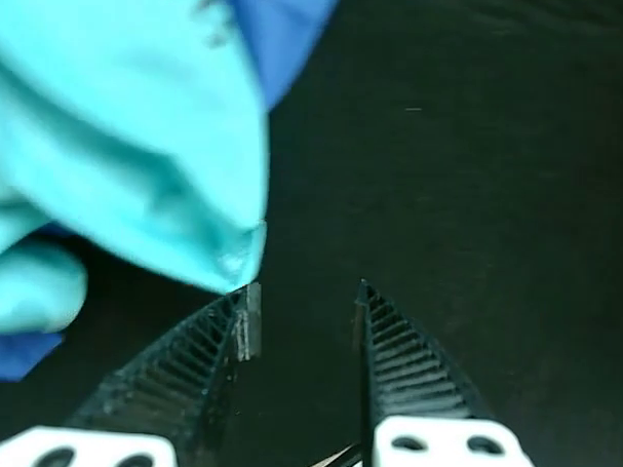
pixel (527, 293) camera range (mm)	214
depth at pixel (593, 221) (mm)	208
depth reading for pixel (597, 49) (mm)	197
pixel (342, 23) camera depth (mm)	206
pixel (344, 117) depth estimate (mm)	212
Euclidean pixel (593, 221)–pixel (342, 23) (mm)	142
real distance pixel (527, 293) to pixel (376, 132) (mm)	101
